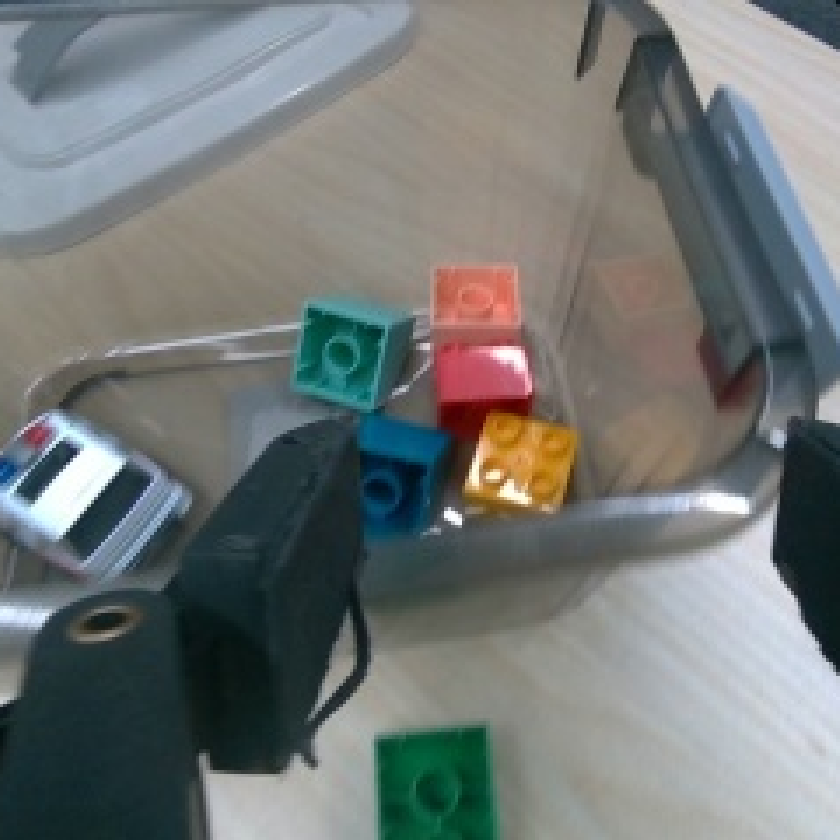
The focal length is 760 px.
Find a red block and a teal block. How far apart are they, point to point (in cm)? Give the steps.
Red block: pixel (484, 376), depth ≈ 25.1 cm
Teal block: pixel (355, 334), depth ≈ 26.3 cm
Gap in the image plane ≈ 4.7 cm
Depth gap = 26.3 − 25.1 = 1.2 cm
Distance = √(gap in the image plane² + depth gap²) = √(4.7² + 1.2²) = 4.9 cm
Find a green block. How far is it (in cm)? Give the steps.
Pixel: (439, 806)
Edge pixels: (379, 784), (491, 784)
Apparent span = 491 − 379 = 112 px
Physical span ≈ 3.0 cm
Depth = focal length × physical span / apparent span = 760 × 3.0 / 112 = 20.4 cm
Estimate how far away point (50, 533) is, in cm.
21.2
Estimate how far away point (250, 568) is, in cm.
7.0
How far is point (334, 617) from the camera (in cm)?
8.9
